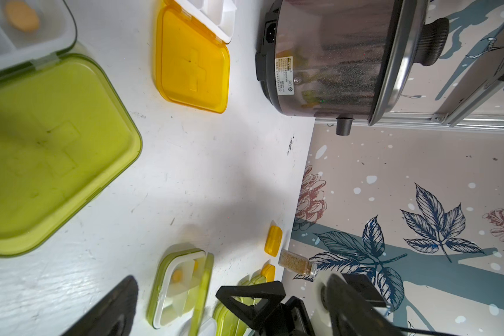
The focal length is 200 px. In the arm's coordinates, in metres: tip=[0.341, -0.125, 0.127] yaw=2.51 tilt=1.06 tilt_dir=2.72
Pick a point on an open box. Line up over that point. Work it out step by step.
Open box: at (36, 152)
Where the gripper would land: (102, 222)
Gap right in the image ~ -0.027 m
Gap up in the image ~ 0.055 m
Image right, in the arm's axes = (cos(yaw), sin(yaw)) = (cos(2.51), sin(2.51)) = (-0.807, 0.590)
Image up, in the arm's axes = (-sin(yaw), cos(yaw)) = (-0.590, -0.807)
Move = gap right * image right + gap up * image up = -0.027 * (-0.807, 0.590) + 0.055 * (-0.590, -0.807) = (-0.011, -0.060) m
New position = tip + move = (0.341, -0.125) + (-0.011, -0.060) = (0.330, -0.185) m
Length of the move = sqrt((-0.011)**2 + (-0.060)**2) = 0.061 m
Lined up already (within 0.02 m)? 0.061 >= 0.02, so no
